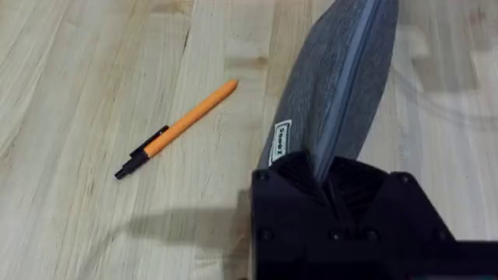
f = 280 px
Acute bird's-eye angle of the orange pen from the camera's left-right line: 44 deg
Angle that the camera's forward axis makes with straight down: 19 deg
